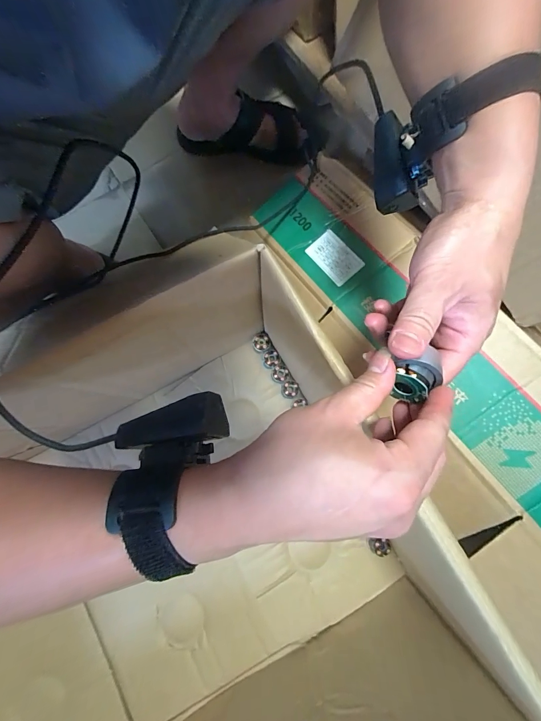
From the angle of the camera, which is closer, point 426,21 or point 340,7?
point 426,21

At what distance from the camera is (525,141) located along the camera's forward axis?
19.0cm

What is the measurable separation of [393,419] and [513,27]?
24.7 centimetres

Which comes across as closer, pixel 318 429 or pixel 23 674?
pixel 318 429

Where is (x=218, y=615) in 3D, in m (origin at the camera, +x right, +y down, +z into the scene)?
(-0.081, 0.397, 0.500)

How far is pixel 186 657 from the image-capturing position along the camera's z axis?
0.484m

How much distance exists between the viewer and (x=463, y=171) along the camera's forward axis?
0.205m

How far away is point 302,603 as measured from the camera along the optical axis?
1.577ft

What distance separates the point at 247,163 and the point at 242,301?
29.7 cm

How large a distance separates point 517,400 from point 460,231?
1.004 ft

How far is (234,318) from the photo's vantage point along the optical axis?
20.58 inches

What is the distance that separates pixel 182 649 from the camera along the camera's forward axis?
487mm

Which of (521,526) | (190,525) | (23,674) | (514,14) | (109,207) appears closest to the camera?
(190,525)

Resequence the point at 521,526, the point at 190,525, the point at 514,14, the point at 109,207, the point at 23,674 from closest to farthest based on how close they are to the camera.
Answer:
the point at 190,525 → the point at 514,14 → the point at 521,526 → the point at 23,674 → the point at 109,207

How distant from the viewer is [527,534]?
0.385m

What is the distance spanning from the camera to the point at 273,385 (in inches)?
21.63

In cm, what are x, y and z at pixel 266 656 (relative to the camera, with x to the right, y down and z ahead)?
(-0.6, 44.2, 47.9)

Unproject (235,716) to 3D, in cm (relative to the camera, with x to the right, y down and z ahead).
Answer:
(-4.8, 49.6, 44.7)

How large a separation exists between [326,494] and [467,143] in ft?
0.754

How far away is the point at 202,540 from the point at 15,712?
0.617m

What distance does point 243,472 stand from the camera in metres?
0.167

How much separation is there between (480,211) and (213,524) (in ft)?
0.772

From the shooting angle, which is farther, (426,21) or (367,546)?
(367,546)
